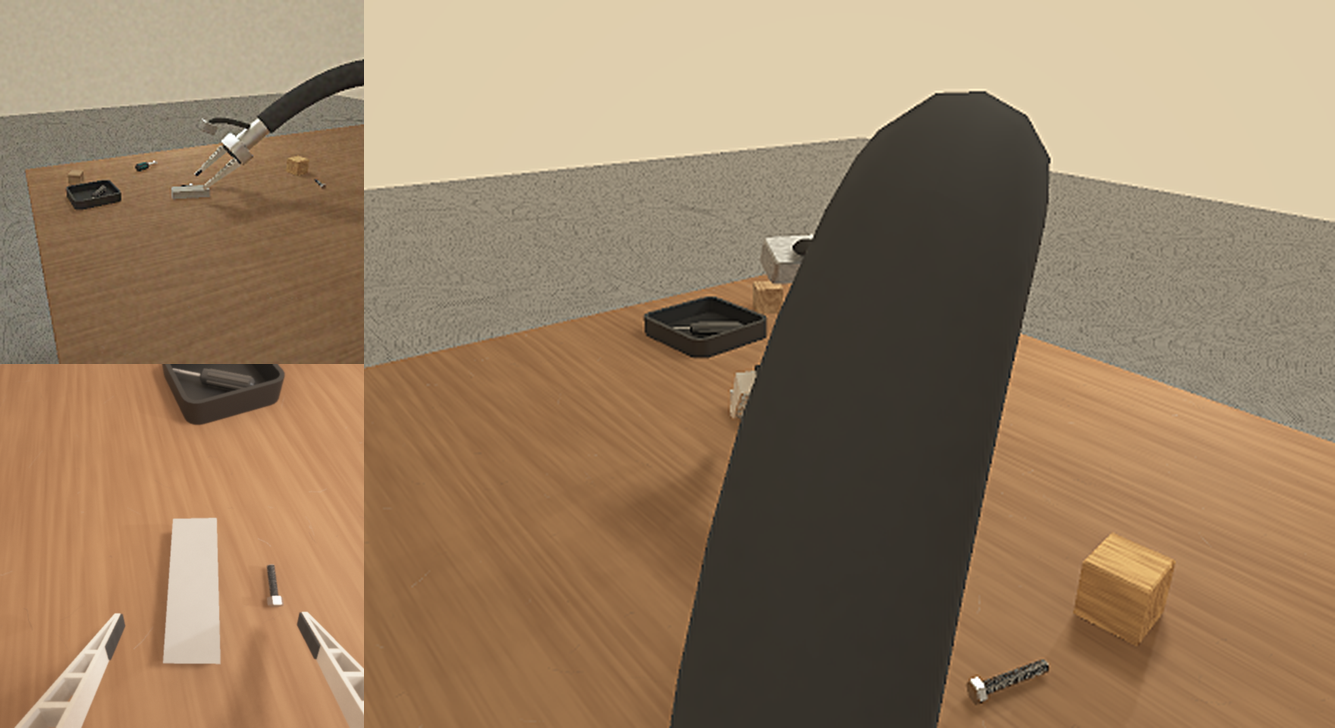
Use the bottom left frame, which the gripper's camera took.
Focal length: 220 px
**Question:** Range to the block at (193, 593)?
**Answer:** 5.6 in

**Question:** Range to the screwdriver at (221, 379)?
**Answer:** 9.5 in

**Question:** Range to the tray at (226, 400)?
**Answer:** 8.6 in

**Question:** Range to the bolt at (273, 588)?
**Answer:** 5.9 in

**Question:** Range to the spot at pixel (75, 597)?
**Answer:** 6.8 in

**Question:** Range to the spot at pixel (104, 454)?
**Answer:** 9.2 in

